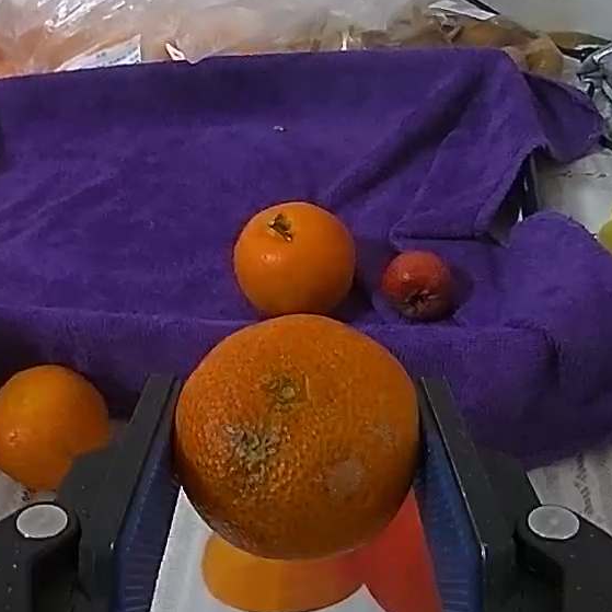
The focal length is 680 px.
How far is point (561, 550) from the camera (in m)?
0.07
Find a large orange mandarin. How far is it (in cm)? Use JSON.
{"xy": [298, 414], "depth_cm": 9.6}
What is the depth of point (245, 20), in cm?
37.4
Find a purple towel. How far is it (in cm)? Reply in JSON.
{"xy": [92, 201], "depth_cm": 32.0}
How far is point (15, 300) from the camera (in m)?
0.27
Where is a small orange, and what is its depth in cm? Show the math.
Position in the image: (292, 251)
Opposite edges: (233, 262), (355, 254)
Span in the image = sqrt((355 - 233)^2 + (262 - 254)^2) = 122 px
Physical span: about 4.1 cm
Depth = focal length * physical span / span in the image = 680 * 4.1 / 122 = 22.9 cm
